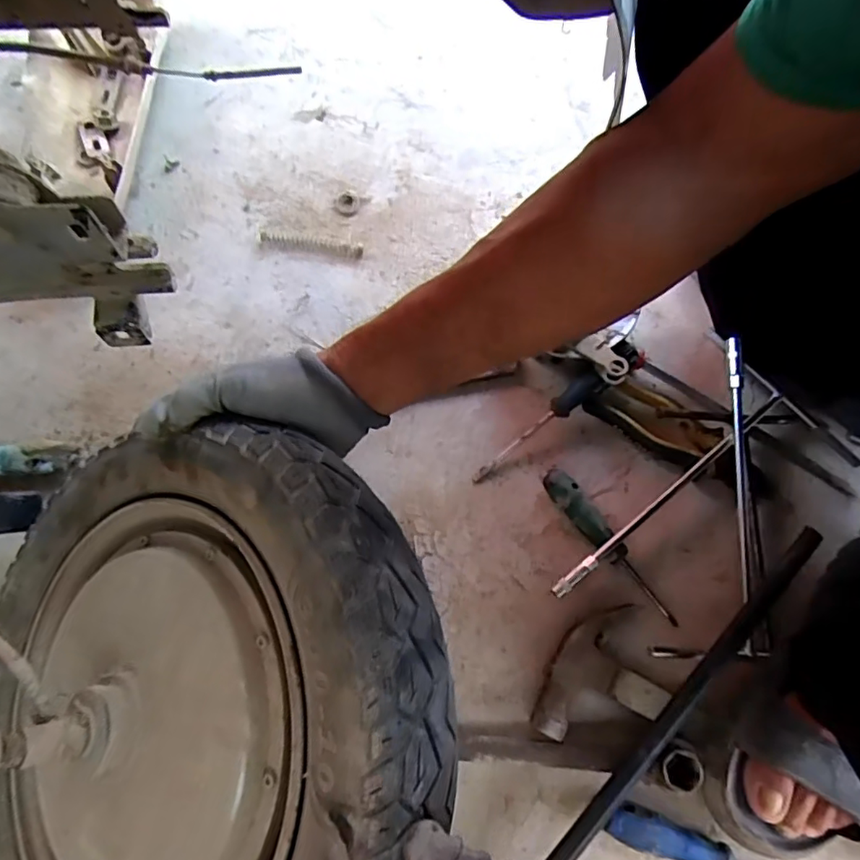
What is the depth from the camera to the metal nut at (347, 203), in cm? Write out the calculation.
Edges: (347, 189), (347, 217)
Real size across the view ≈ 3.0 cm
Size in the image = 217 - 189 = 28 px
Focal length ≈ 560 px
Distance = focal length × real size / size in the image = 560 × 3.0 / 28 = 60.0 cm
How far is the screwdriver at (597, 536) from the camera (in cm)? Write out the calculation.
Edges: (547, 472), (677, 624)
Real size across the view ≈ 18.0 cm
Size in the image = √((677 - 547)² + (624 - 472)²) = 200 px
Distance = focal length × real size / size in the image = 560 × 18.0 / 200 = 50.4 cm
